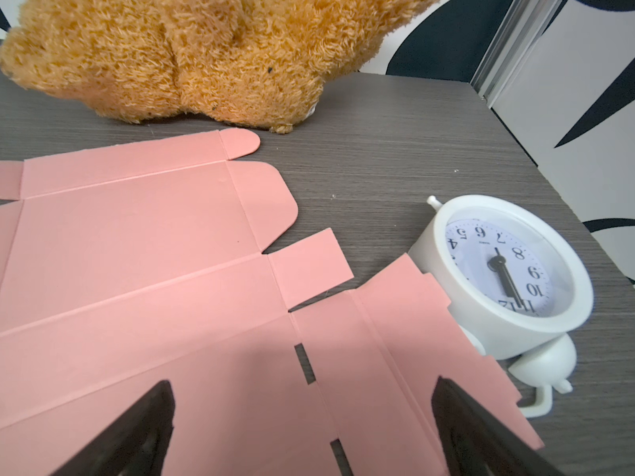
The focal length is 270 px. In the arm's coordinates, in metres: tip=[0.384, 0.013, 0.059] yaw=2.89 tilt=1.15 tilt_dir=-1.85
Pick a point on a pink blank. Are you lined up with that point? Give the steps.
Pink blank: at (128, 267)
Where the gripper would land, going straight down: (297, 414)
Offset right in the picture ~ -0.101 m
Offset up in the picture ~ 0.068 m
Picture right, in the arm's axes = (cos(yaw), sin(yaw)) = (cos(2.89), sin(2.89)) = (-0.969, 0.249)
Picture up, in the arm's axes = (-sin(yaw), cos(yaw)) = (-0.249, -0.969)
Move = offset right * picture right + offset up * picture up = -0.101 * (-0.969, 0.249) + 0.068 * (-0.249, -0.969) = (0.081, -0.091) m
New position = tip + move = (0.384, 0.013) + (0.081, -0.091) = (0.465, -0.078) m
Distance to move = sqrt(0.081**2 + (-0.091)**2) = 0.122 m
Lined up (within 0.02 m)? 0.122 >= 0.02, so no
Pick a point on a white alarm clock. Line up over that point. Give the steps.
White alarm clock: at (511, 279)
Where the gripper would land, going straight down: (297, 414)
Offset right in the picture ~ 0.115 m
Offset up in the picture ~ 0.055 m
Picture right, in the arm's axes = (cos(yaw), sin(yaw)) = (cos(2.89), sin(2.89)) = (-0.969, 0.249)
Picture up, in the arm's axes = (-sin(yaw), cos(yaw)) = (-0.249, -0.969)
Move = offset right * picture right + offset up * picture up = 0.115 * (-0.969, 0.249) + 0.055 * (-0.249, -0.969) = (-0.125, -0.025) m
New position = tip + move = (0.384, 0.013) + (-0.125, -0.025) = (0.259, -0.012) m
Distance to move = sqrt((-0.125)**2 + (-0.025)**2) = 0.127 m
Lined up to begin with (within 0.02 m)? 0.127 >= 0.02, so no
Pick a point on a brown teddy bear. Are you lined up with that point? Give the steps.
Brown teddy bear: at (190, 62)
Where the gripper would land, going straight down: (297, 414)
Offset right in the picture ~ -0.081 m
Offset up in the picture ~ 0.189 m
Picture right, in the arm's axes = (cos(yaw), sin(yaw)) = (cos(2.89), sin(2.89)) = (-0.969, 0.249)
Picture up, in the arm's axes = (-sin(yaw), cos(yaw)) = (-0.249, -0.969)
Move = offset right * picture right + offset up * picture up = -0.081 * (-0.969, 0.249) + 0.189 * (-0.249, -0.969) = (0.031, -0.203) m
New position = tip + move = (0.384, 0.013) + (0.031, -0.203) = (0.415, -0.190) m
Distance to move = sqrt(0.031**2 + (-0.203)**2) = 0.205 m
Lined up (within 0.02 m)? 0.205 >= 0.02, so no
